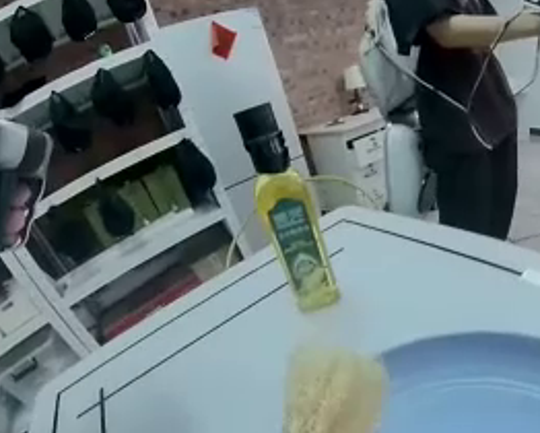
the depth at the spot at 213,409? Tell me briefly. About 24.2 centimetres.
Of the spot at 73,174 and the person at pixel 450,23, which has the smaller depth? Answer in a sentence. Pretty sure it's the person at pixel 450,23.
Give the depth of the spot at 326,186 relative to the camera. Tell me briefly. 232.1 centimetres from the camera.
